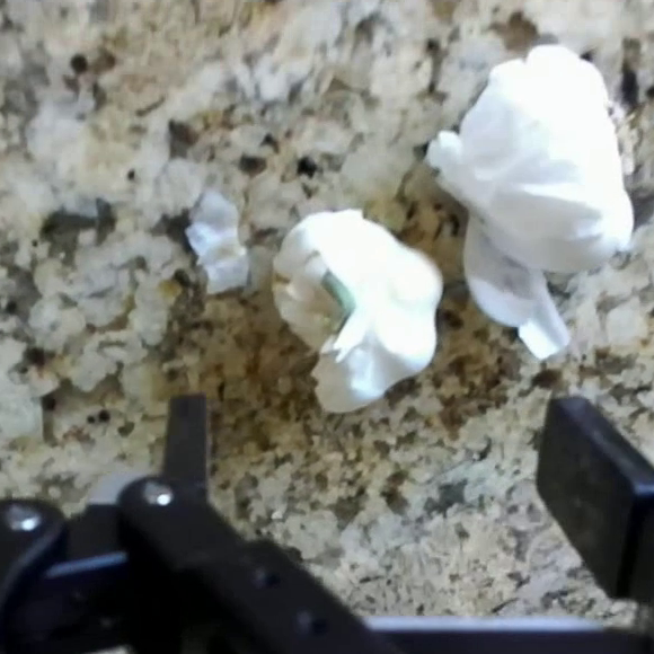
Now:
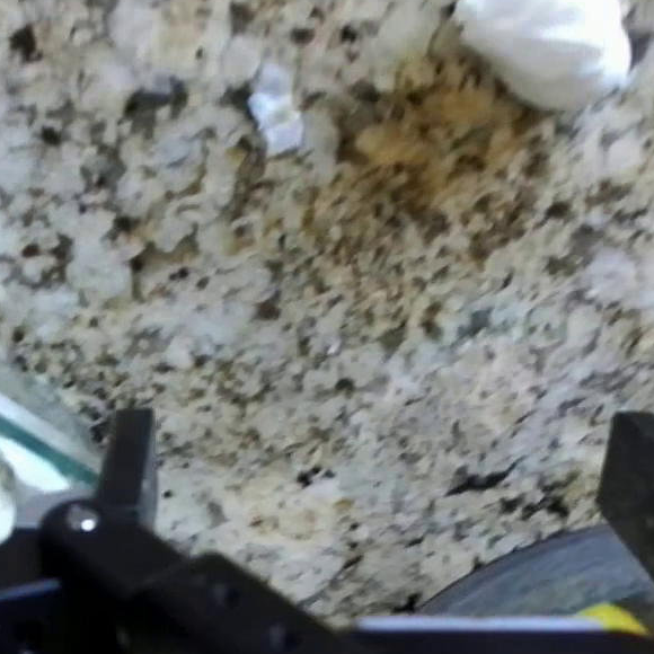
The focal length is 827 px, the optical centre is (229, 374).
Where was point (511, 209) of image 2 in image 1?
[491, 373]
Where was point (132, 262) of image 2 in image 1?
[44, 399]
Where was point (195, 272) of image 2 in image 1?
[118, 416]
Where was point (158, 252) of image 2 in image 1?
[75, 390]
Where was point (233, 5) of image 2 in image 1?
[173, 124]
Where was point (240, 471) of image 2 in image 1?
hidden
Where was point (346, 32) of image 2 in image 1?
[304, 164]
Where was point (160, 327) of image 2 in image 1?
[75, 474]
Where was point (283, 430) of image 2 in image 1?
hidden
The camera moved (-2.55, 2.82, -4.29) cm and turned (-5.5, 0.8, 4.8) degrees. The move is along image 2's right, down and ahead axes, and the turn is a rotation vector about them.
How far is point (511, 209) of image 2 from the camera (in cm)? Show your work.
In image 1: (491, 373)
Lens distortion: small
Corrected for the turn = (491, 373) rotated by (5.5, -0.8, -4.8) degrees = (476, 272)
Shift in y = 272 − 209 = 63 px
Pixels from centre = 272 − 374 = -102 px
Depth = (focal length × move down − pixels from centre × move ahead) ÷ shift = (827 × 2.82 − (-102) × (-4.29)) ÷ 63 = (2332.14 − 437.58) ÷ 63 = 1894.56 ÷ 63 = 30.1 cm
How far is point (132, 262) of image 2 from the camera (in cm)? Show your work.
In image 1: (44, 399)
Lens distortion: small
Corrected for the turn = (44, 399) rotated by (5.5, -0.8, -4.8) degrees = (31, 336)
Shift in x = 31 − 132 = -101 px
Pixels from centre = 31 − 229 = -198 px
Depth = (focal length × move right − pixels from centre × move ahead) ÷ shift = (827 × (-2.55) − (-198) × (-4.29)) ÷ (-101) = (-2108.85 − 849.42) ÷ (-101) = -2958.27 ÷ (-101) = 29.3 cm
